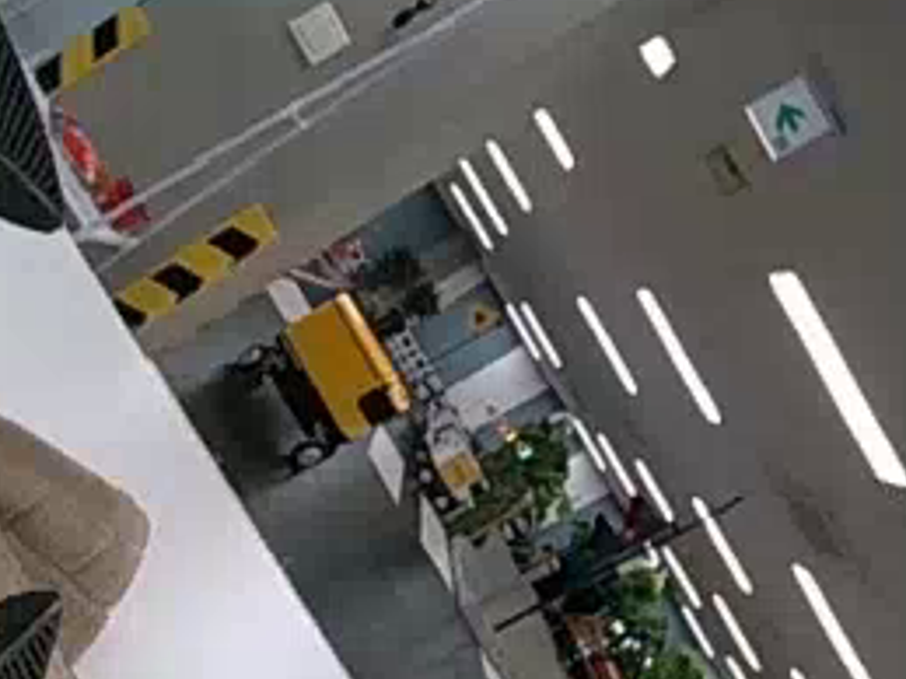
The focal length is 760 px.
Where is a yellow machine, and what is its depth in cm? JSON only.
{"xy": [327, 365], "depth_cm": 409.4}
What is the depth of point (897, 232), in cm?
279.4
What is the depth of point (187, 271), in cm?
206.5
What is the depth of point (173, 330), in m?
2.589
